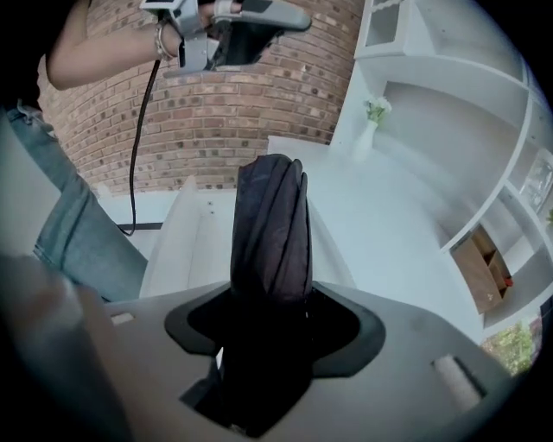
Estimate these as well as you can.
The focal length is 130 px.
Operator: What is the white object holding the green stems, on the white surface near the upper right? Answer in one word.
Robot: Vase
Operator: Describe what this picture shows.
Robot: A gripper holds a folded dark item in front of white furniture and a brick wall, while a person in jeans stands at the left holding another device.
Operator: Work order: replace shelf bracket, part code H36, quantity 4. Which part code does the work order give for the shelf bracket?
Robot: The part code for the shelf bracket is H36.
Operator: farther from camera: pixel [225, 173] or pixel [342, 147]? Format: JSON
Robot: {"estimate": "pixel [225, 173]"}
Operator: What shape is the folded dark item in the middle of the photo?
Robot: Long and narrow
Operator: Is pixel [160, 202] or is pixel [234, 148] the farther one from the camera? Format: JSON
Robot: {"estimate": "pixel [160, 202]"}
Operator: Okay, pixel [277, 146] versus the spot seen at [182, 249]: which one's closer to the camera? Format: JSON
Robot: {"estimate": "spot seen at [182, 249]"}
